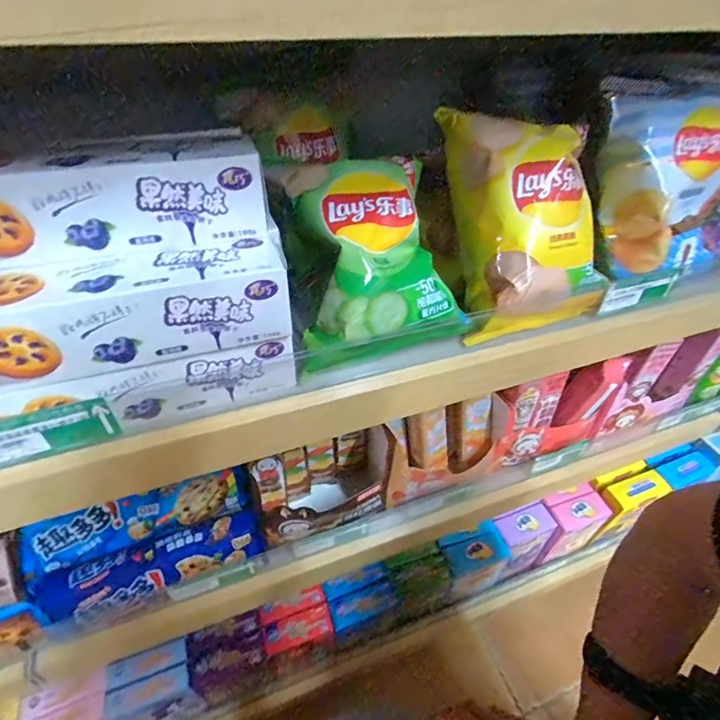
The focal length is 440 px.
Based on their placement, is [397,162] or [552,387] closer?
[397,162]

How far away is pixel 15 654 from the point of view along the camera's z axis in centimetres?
43.6

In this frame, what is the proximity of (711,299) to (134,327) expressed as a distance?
58.0cm

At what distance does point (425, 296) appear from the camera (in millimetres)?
362

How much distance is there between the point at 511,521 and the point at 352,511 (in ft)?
1.041

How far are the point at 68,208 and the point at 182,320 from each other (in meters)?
0.094

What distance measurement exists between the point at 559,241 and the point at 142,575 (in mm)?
520

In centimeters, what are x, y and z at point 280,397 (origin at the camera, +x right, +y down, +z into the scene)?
(-6.5, 3.0, 35.5)

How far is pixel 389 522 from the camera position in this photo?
56.3 cm

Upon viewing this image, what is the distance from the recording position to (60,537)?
0.432m

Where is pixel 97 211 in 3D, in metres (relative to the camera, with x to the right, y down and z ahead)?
(-0.164, -0.092, 0.271)

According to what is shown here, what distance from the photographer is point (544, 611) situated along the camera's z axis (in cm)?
82.0

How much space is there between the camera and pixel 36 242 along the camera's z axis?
268mm

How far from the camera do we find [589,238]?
397mm

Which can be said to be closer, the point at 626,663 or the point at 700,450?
the point at 626,663

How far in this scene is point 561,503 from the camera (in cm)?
72.3

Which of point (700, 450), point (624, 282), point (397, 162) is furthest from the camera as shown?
point (700, 450)

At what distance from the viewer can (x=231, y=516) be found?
482 millimetres

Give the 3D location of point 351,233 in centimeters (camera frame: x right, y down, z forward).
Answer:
(-0.7, -9.7, 33.3)

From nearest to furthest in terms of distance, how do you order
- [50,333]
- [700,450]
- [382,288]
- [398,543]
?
1. [50,333]
2. [382,288]
3. [398,543]
4. [700,450]

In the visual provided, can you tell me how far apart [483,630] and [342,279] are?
0.828 meters

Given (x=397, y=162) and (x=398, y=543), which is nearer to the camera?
(x=397, y=162)

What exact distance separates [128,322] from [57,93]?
7.03 inches
